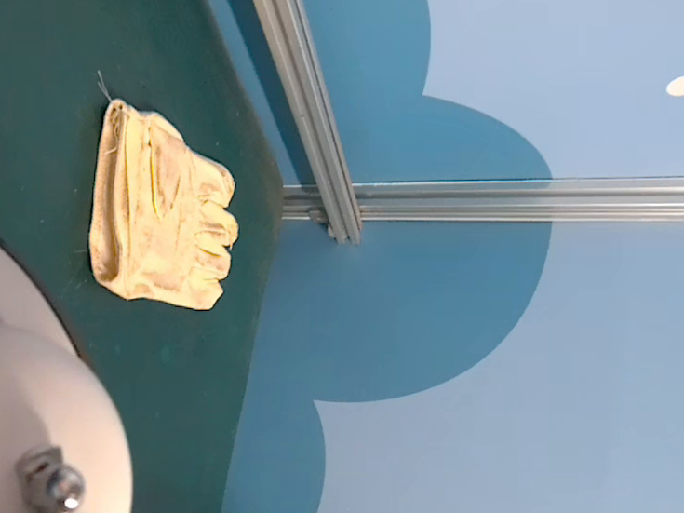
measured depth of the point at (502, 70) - 65.7 cm.
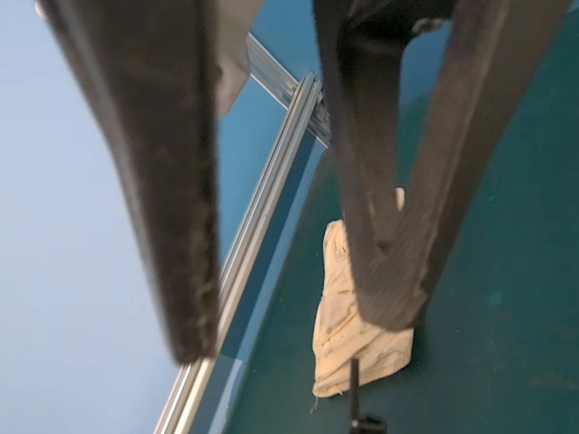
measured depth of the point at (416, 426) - 32.2 cm.
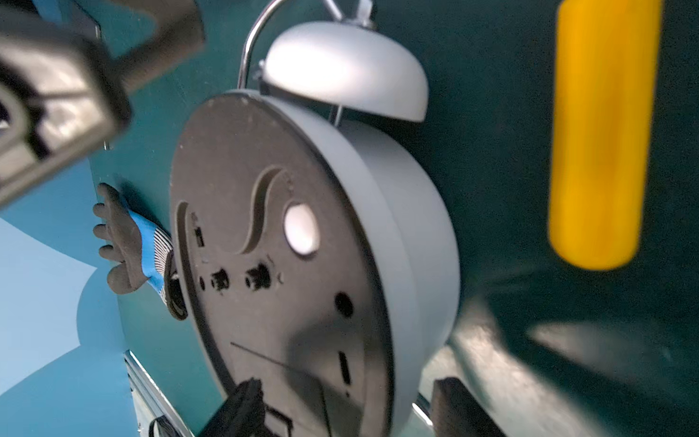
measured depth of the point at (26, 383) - 51.0 cm.
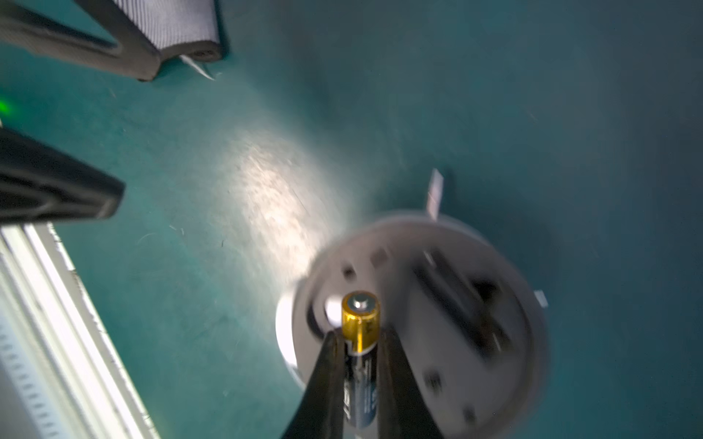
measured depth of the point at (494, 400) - 11.5 cm.
